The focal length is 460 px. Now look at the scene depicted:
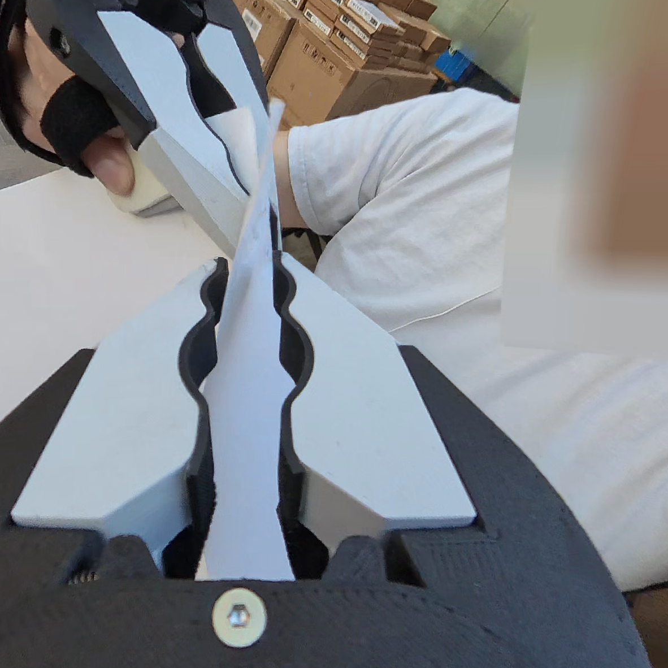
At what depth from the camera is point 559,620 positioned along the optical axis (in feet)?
0.202

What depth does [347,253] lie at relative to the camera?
43.5cm

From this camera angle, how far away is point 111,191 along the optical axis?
0.164m

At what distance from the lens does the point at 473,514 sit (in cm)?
7.1

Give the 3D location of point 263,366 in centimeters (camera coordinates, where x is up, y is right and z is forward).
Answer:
(-1.0, -2.5, 15.5)

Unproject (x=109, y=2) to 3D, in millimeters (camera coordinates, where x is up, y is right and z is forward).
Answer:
(107, -72, 128)

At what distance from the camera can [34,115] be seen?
0.168 meters

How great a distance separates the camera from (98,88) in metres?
0.134

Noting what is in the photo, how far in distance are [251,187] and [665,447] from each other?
30.2cm

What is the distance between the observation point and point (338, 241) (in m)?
0.449

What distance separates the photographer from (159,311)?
10.1cm

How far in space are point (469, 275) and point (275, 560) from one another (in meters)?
0.250

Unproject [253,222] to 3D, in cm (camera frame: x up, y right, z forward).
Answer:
(3.9, -2.9, 15.2)

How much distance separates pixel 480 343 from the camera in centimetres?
36.7

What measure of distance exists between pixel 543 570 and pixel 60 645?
2.28 inches
